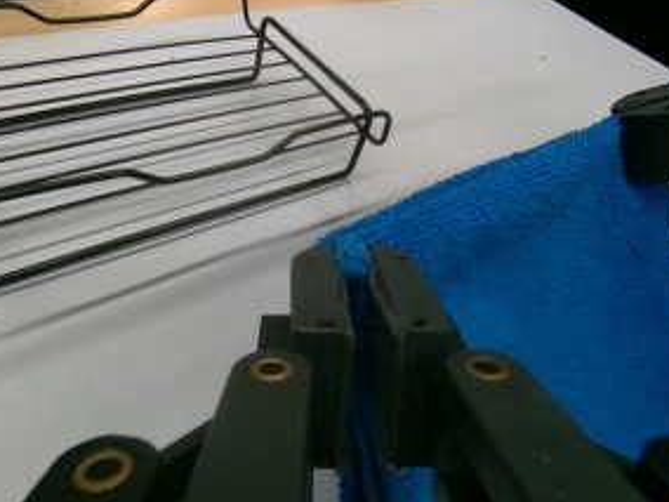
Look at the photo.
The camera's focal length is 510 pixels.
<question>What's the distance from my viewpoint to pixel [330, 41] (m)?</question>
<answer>Approx. 0.414 m</answer>
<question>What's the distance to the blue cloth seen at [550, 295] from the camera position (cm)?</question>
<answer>Approx. 16.2 cm</answer>
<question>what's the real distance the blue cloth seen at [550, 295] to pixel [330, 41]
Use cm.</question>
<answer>Approx. 31.9 cm</answer>
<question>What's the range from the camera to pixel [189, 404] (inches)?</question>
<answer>Approx. 7.3 in</answer>
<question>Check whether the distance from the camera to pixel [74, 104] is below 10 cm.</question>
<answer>No</answer>
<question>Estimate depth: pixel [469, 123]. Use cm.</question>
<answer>Approx. 37.5 cm</answer>
